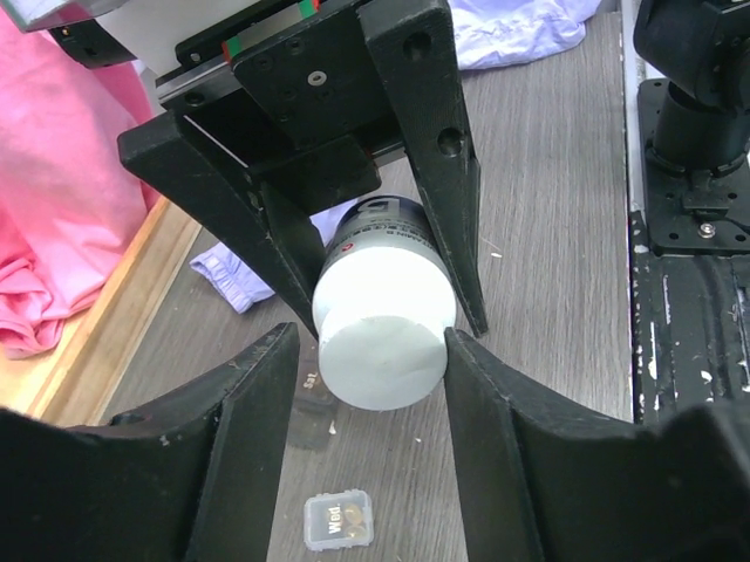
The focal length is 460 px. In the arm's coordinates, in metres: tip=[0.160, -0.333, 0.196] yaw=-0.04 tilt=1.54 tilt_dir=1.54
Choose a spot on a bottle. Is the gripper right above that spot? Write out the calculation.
Bottle: at (383, 299)
Where the gripper would land: (368, 335)
Gap right in the picture ≈ 0.010 m
Gap up in the picture ≈ -0.001 m
Picture right, in the arm's axes = (cos(yaw), sin(yaw)) = (cos(-0.04), sin(-0.04)) = (0.999, -0.040)
Picture up, in the arm's axes = (-sin(yaw), cos(yaw)) = (0.040, 0.999)
Move = gap right × picture right + gap up × picture up = 0.010 × (0.999, -0.040) + (-0.001) × (0.040, 0.999) = (0.010, -0.001) m
Goal = tip + move = (0.160, -0.333) + (0.010, -0.001) = (0.170, -0.334) m
Length of the move = √(0.010² + (-0.001)²) = 0.010 m
Lined up (within 0.02 m)? 0.010 < 0.02, so yes
